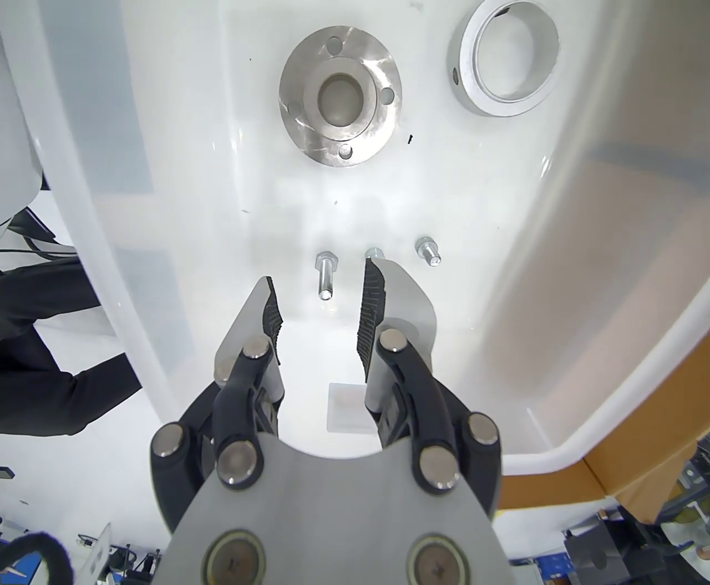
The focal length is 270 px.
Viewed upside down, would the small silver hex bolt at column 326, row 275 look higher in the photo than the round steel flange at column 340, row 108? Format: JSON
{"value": "yes"}
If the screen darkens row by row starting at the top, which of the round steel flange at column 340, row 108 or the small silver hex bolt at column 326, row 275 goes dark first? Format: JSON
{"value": "the round steel flange"}
